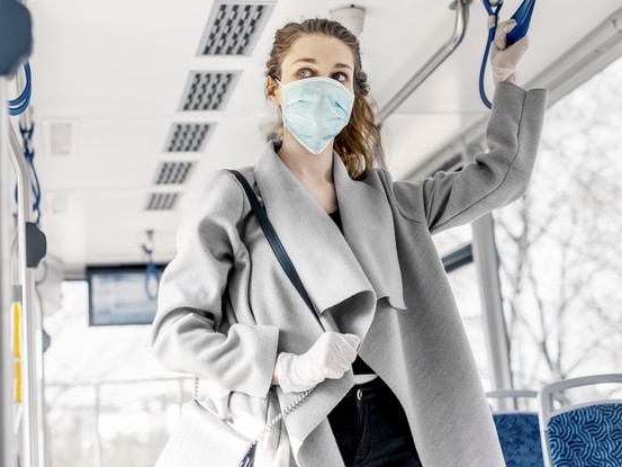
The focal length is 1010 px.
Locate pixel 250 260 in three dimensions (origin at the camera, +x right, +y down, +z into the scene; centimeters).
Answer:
(-9, 4, 155)

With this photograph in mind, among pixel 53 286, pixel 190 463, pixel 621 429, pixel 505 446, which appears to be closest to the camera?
pixel 190 463

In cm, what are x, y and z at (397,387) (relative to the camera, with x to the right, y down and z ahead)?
(13, 22, 147)

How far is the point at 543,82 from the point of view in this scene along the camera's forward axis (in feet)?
15.0

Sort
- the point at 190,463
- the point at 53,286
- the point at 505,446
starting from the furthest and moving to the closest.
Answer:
the point at 53,286, the point at 505,446, the point at 190,463

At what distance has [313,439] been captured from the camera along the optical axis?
1400 mm

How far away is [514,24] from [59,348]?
7206 mm

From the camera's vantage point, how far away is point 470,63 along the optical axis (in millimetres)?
4397

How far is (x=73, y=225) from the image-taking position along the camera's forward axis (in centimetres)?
716

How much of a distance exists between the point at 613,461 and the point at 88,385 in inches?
230

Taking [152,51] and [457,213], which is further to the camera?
[152,51]

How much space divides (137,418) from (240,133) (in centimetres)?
347

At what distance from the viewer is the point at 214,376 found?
1.43 m

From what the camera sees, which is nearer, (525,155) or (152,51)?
(525,155)

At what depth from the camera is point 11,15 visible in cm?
111

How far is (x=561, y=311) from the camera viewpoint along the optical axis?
4.87m

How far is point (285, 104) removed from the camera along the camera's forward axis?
172cm

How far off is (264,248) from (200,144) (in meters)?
3.92

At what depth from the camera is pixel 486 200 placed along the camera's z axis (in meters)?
1.72

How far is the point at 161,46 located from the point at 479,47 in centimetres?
132

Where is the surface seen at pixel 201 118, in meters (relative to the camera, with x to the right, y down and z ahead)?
(-0.53, -0.56, 4.91)

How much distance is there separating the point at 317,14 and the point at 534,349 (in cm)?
235

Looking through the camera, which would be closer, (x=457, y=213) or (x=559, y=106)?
(x=457, y=213)
